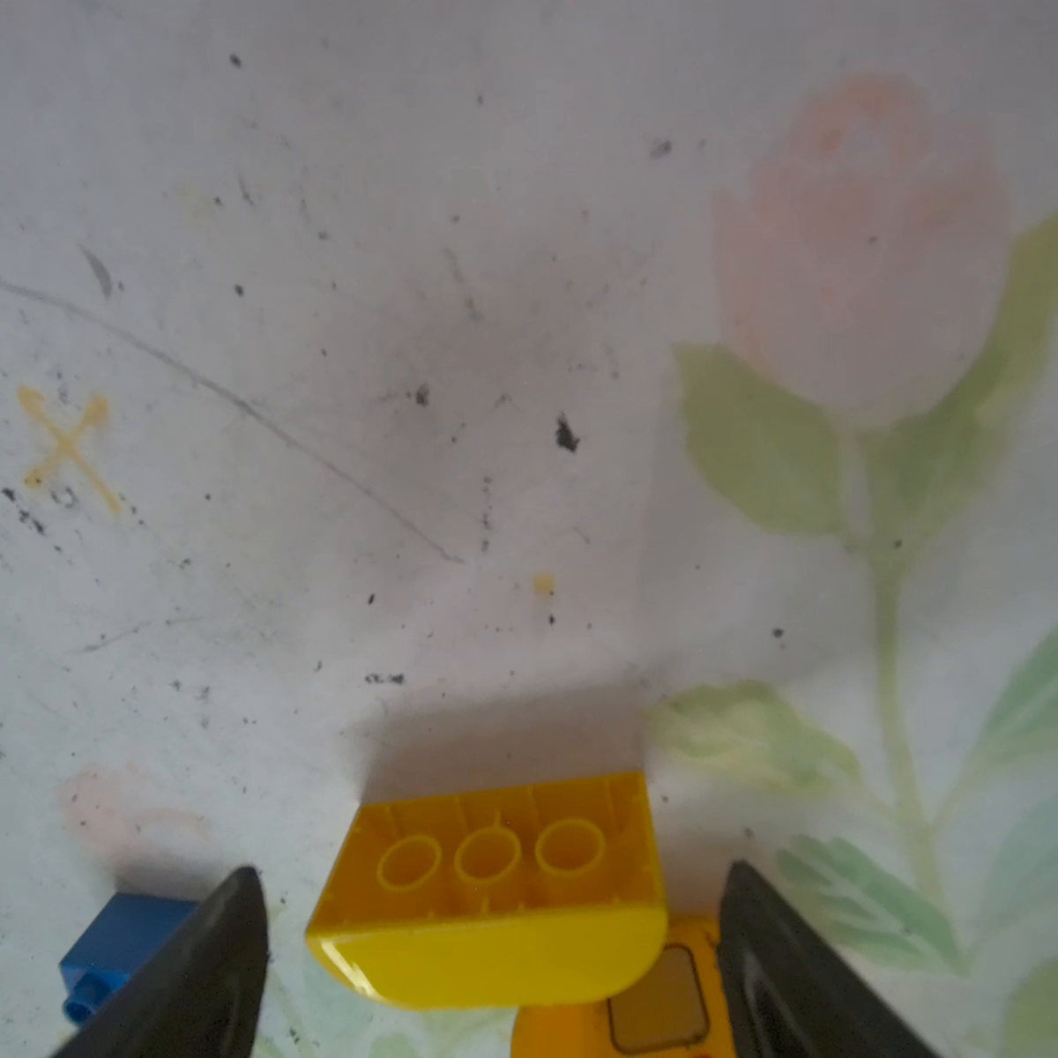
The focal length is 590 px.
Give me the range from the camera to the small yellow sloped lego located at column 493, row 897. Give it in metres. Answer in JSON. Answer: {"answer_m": 0.104}
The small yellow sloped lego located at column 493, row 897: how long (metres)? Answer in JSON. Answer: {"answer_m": 0.064}
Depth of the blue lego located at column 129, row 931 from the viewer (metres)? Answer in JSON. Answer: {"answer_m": 0.144}
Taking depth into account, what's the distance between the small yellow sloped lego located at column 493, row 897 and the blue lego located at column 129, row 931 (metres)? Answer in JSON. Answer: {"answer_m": 0.101}
